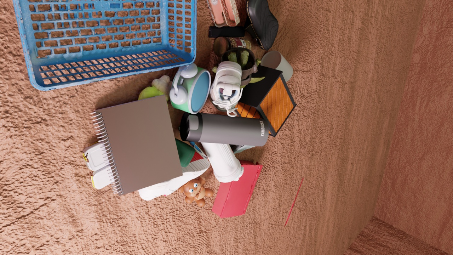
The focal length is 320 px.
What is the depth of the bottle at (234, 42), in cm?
94.0
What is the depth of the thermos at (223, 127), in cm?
92.4
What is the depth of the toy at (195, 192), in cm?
102.5
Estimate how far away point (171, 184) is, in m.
0.890
